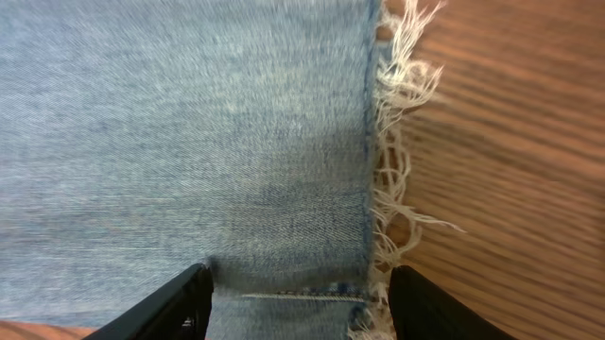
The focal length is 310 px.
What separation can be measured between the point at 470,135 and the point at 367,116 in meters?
0.04

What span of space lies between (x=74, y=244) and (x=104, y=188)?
0.098ft

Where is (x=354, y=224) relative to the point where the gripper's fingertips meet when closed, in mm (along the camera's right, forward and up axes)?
(22, 24, 13)

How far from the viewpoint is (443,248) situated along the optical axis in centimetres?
11.7

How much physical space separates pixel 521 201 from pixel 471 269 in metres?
0.03

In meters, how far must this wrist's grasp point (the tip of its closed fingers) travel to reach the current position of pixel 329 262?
0.03

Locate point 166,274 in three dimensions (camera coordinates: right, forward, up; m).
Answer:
(-0.056, 0.130, -0.045)

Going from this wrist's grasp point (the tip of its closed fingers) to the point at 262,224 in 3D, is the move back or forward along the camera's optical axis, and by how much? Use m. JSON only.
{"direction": "forward", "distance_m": 0.028}

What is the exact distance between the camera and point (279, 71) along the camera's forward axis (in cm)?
12.1

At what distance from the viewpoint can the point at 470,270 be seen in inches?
4.54

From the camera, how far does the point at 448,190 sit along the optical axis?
0.12 meters

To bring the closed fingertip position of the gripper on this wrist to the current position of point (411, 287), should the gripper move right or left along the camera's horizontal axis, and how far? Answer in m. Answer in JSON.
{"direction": "right", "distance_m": 0.029}

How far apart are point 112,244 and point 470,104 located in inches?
6.24

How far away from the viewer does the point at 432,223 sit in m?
0.12

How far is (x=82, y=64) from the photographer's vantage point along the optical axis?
0.13m

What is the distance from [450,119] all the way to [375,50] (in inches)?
1.52

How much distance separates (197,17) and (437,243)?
5.19 inches

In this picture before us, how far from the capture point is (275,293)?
12.4 centimetres

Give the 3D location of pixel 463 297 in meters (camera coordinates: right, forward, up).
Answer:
(0.062, 0.116, -0.049)

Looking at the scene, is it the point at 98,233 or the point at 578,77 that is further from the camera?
the point at 98,233

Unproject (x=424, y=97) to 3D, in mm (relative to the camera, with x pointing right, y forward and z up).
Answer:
(48, 117, 27)

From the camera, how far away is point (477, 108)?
0.375ft

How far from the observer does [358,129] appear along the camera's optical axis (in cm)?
11.8

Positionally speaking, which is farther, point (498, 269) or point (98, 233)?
point (98, 233)
